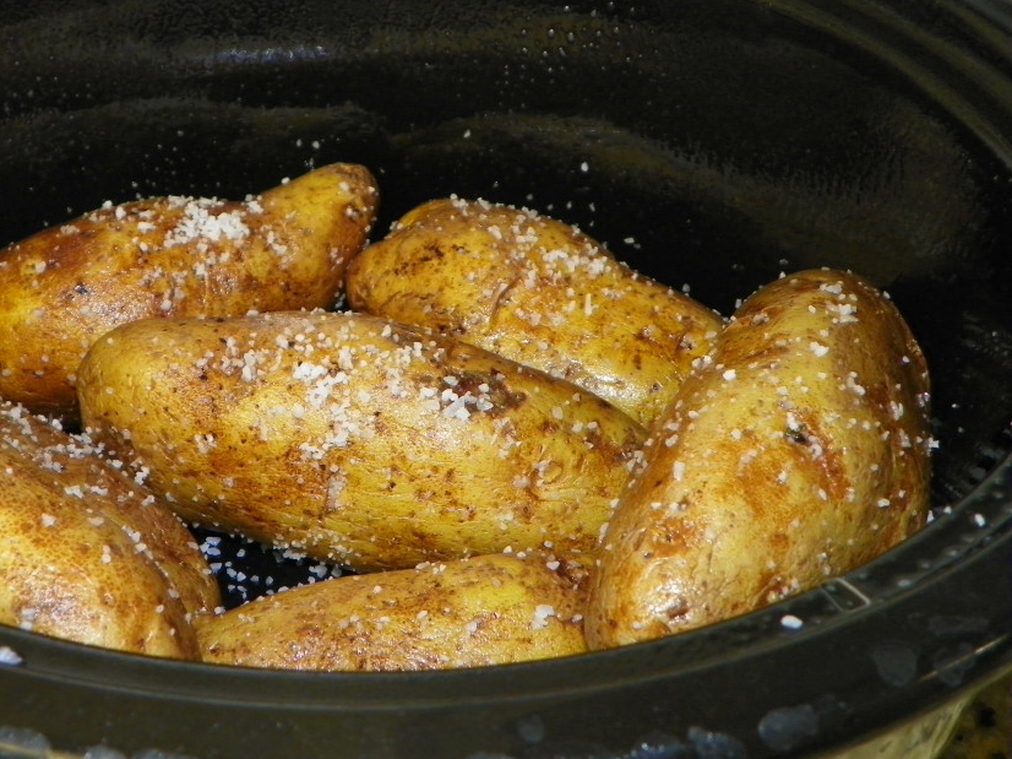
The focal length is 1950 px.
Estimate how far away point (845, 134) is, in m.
0.470
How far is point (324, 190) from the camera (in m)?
0.503
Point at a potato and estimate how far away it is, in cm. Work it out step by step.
Position in the image: (357, 438)
Edge pixels: (79, 389), (625, 478)
Span in pixels = √((625 − 79)² + (478 − 389)²) = 553 px
Physical span ≈ 12.5 cm
Depth = focal length × physical span ÷ span in pixels = 1950 × 12.5 ÷ 553 = 44.1 cm
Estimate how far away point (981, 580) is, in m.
0.331
